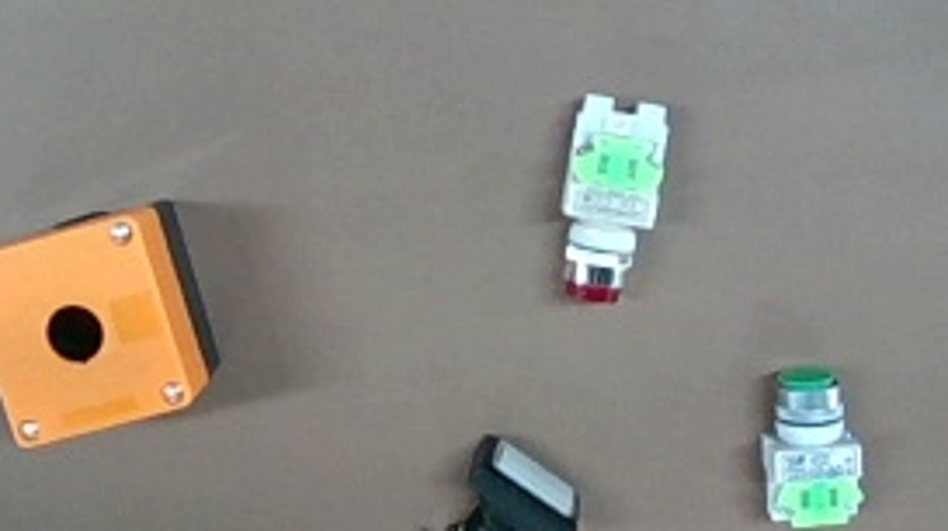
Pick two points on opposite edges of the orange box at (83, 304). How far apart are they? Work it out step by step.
True span ≈ 7.6 cm
Opposite edges: (61, 228), (119, 421)
Span in the image = sqrt((119 - 61)^2 + (421 - 228)^2) = 202 px
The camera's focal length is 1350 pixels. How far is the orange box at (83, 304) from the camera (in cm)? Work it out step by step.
Distance = focal length * true span / span in the image = 1350 * 7.6 / 202 = 50.8 cm
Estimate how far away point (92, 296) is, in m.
0.506
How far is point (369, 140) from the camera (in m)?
0.562
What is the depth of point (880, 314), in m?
0.580
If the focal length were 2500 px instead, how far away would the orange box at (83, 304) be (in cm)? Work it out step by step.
Distance = focal length * true span / span in the image = 2500 * 7.6 / 202 = 94.1 cm
